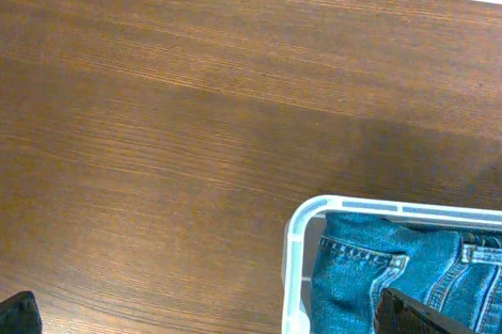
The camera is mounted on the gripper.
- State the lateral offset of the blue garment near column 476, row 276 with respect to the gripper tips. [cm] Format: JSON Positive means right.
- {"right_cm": 20.4}
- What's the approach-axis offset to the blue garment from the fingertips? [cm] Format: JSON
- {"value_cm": 13.5}
